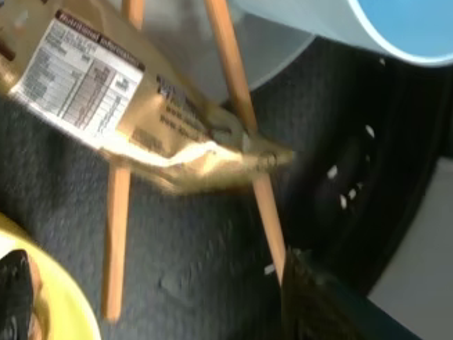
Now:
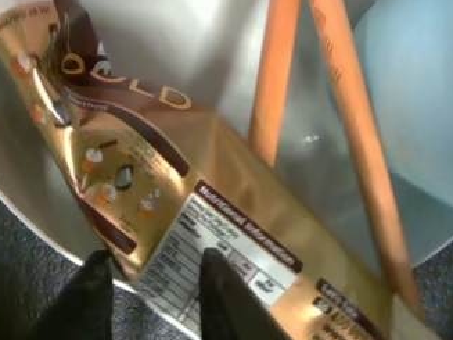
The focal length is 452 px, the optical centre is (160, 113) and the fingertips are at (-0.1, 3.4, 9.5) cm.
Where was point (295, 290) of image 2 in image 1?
[144, 84]
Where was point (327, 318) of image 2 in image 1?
[168, 101]
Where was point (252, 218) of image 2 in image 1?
[104, 33]
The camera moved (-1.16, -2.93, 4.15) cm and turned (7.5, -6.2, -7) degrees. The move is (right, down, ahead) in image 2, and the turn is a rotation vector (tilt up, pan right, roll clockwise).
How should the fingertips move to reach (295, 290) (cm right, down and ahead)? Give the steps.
In image 1: (144, 84)
Lens distortion: small
With the camera's turn undone = (144, 84) rotated by (-7.5, 6.2, 7) degrees = (193, 144)
Parallax in y = 144 - 290 = -146 px
Pixels from centre = 144 - 113 = 31 px
Depth = (focal length * move down - pixels from centre * move ahead) / parallax = (452 * (-2.93) - 31 * 4.15) / (-146) = (-1324.36 - 128.65) / (-146) = -1453.01 / (-146) = 10.0 cm
Right of the camera = (x - centre x) * depth / focal length = (295 - 160) * 10.0 / 452 = 3.0 cm
Down from the camera = (y - centre y) * depth / focal length = (290 - 113) * 10.0 / 452 = 3.9 cm
Offset = (right, down, depth) - fingertips = (3.0, 3.9, 10.0) - (-0.1, 3.4, 9.5) = (3.1, 0.5, 0.5) cm
Between the fingers? maybe
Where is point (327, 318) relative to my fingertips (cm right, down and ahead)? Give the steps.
In image 1: (168, 101)
Lens distortion: small
With the camera's turn undone = (168, 101) rotated by (-7.5, 6.2, 7) degrees = (215, 164)
Parallax in y = 164 - 318 = -154 px
Pixels from centre = 164 - 113 = 51 px
Depth = (focal length * move down - pixels from centre * move ahead) / parallax = (452 * (-2.93) - 51 * 4.15) / (-154) = (-1324.36 - 211.65) / (-154) = -1536.01 / (-154) = 10.0 cm
Right of the camera = (x - centre x) * depth / focal length = (327 - 160) * 10.0 / 452 = 3.7 cm
Down from the camera = (y - centre y) * depth / focal length = (318 - 113) * 10.0 / 452 = 4.5 cm
Offset = (right, down, depth) - fingertips = (3.7, 4.5, 10.0) - (-0.1, 3.4, 9.5) = (3.8, 1.1, 0.5) cm
Between the fingers? maybe
